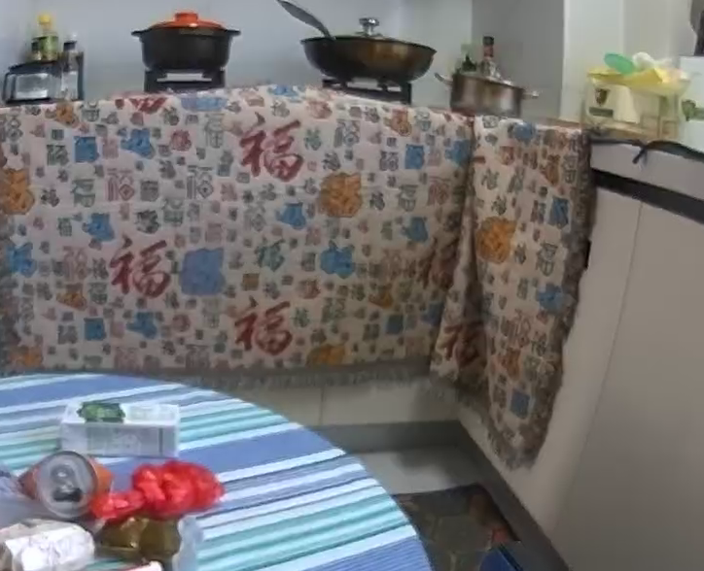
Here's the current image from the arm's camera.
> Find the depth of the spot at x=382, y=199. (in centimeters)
It's 118.2 centimeters away.
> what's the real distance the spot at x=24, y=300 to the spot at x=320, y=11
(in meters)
I'd say 1.146 meters.
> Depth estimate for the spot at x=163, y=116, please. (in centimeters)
That's 102.9 centimeters.
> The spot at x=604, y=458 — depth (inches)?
That's 34.7 inches.
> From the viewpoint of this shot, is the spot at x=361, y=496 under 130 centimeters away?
Yes
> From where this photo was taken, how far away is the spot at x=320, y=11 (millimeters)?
Around 1618 millimeters.
